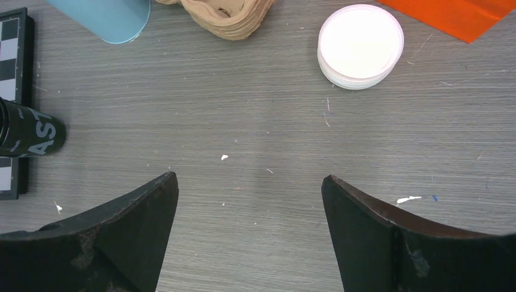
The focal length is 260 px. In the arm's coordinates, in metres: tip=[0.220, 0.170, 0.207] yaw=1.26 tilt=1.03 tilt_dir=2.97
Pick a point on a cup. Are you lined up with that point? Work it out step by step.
Cup: at (33, 132)
Where the gripper would land if it went straight down: (286, 184)
Offset right in the image ≈ -0.339 m
Offset up in the image ≈ 0.072 m
Image right, in the arm's axes = (cos(yaw), sin(yaw)) = (cos(1.26), sin(1.26)) = (0.306, 0.952)
Image up, in the arm's axes = (-sin(yaw), cos(yaw)) = (-0.952, 0.306)
Move = offset right × image right + offset up × image up = -0.339 × (0.306, 0.952) + 0.072 × (-0.952, 0.306) = (-0.172, -0.301) m
Target = tip + move = (0.220, 0.170) + (-0.172, -0.301) = (0.048, -0.131) m
Distance to move = √((-0.172)² + (-0.301)²) = 0.347 m
Lined up (within 0.02 m)? 0.347 ≥ 0.02, so no
